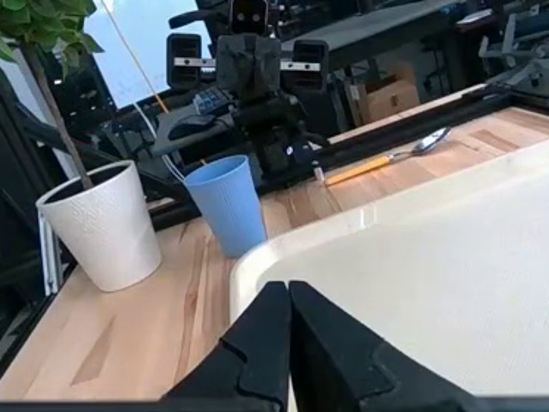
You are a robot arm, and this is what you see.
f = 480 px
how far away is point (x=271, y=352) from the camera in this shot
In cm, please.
7.0 cm
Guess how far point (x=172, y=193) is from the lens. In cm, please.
76.6 cm
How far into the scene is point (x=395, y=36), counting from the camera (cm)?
110.6 cm
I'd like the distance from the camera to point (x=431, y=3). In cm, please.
119.0 cm
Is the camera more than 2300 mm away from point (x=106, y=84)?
Yes
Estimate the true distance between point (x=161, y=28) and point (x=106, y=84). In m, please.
0.514 m
